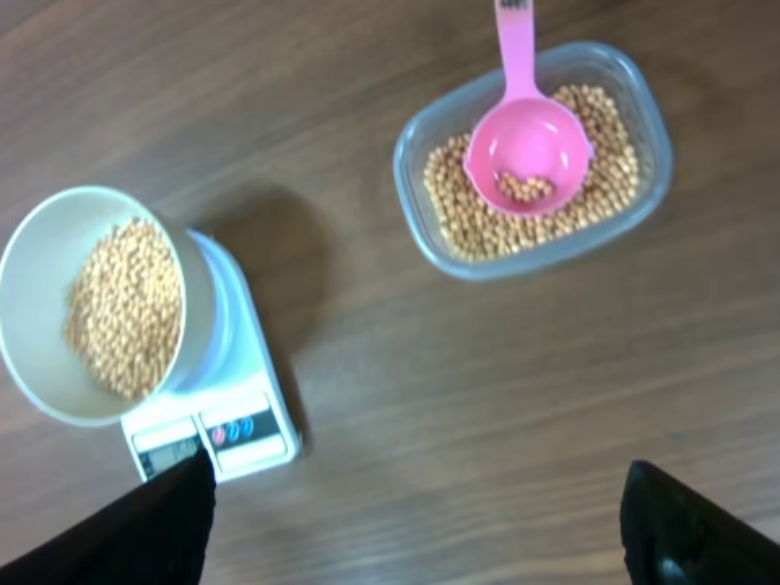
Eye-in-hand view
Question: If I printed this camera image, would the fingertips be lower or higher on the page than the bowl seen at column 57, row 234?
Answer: In the camera image, the fingertips appear lower than the bowl seen at column 57, row 234.

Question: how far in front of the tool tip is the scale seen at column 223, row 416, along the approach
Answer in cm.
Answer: Roughly 27.7 centimetres ahead of the tips.

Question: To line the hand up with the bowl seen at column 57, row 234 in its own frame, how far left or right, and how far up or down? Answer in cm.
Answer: The sideways and vertical offset from the gripper's axis to the bowl seen at column 57, row 234 is 27.7 centimetres to the left and 5.5 centimetres down.

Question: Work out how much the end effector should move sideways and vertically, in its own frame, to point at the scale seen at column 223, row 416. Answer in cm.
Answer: To center the scale seen at column 223, row 416 on the tool axis, the gripper moves 16.2 centimetres to the left and 20.2 centimetres down.

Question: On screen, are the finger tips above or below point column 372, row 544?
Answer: The finger tips appear above point column 372, row 544 in the 2D image.

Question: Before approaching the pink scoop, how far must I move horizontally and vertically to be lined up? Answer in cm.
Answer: About 7.3 centimetres to the right and 1.5 centimetres up.

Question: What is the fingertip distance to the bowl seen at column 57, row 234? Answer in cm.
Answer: 41.7 centimetres away.

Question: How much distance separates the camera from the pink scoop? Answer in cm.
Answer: It's about 35.1 centimetres away.

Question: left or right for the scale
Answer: Left.

